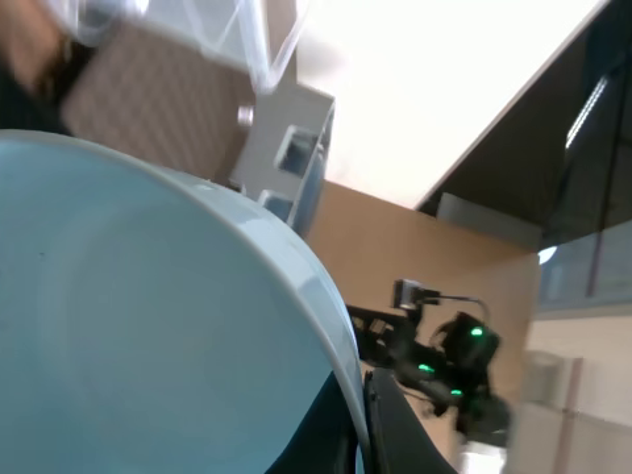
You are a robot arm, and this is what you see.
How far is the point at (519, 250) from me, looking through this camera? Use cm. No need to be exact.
125

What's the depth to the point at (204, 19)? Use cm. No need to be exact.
19

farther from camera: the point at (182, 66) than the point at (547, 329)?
No.

